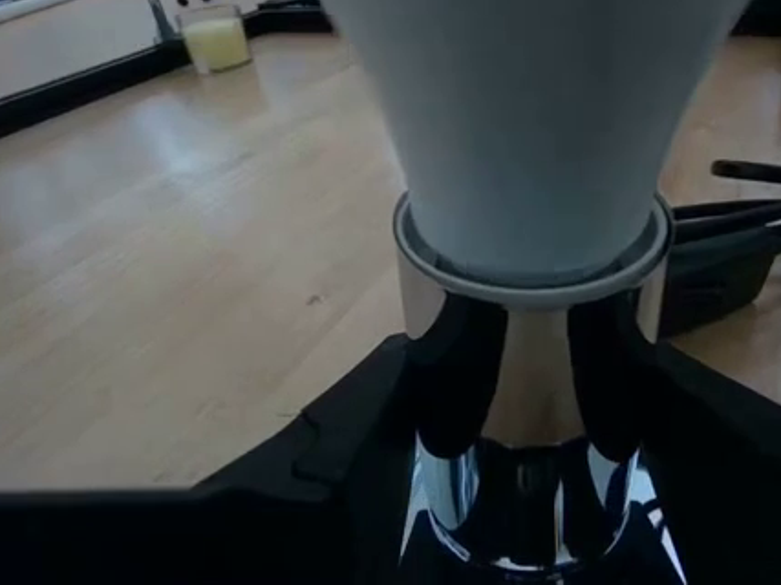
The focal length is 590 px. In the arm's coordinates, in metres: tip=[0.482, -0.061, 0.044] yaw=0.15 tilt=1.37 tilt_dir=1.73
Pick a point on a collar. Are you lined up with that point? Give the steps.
Collar: at (531, 265)
Going straight down, the gripper lands at: (525, 512)
Error right in the picture ≈ -0.001 m
Error up in the picture ≈ -0.019 m, after correcting for the viewing angle (in raw pixels, the point is above the landing spot)
Picture right, in the arm's axes = (cos(yaw), sin(yaw)) = (cos(0.15), sin(0.15)) = (0.989, 0.149)
Picture up, in the arm's axes = (-sin(yaw), cos(yaw)) = (-0.149, 0.989)
Move = error right · picture right + error up · picture up = -0.001 · (0.989, 0.149) + (-0.019) · (-0.149, 0.989) = (0.002, -0.019) m
New position = tip + move = (0.482, -0.061) + (0.002, -0.019) = (0.484, -0.080) m
Length of the move = √(0.002² + (-0.019)²) = 0.019 m
Lined up (within 0.02 m)? 0.019 < 0.02, so yes
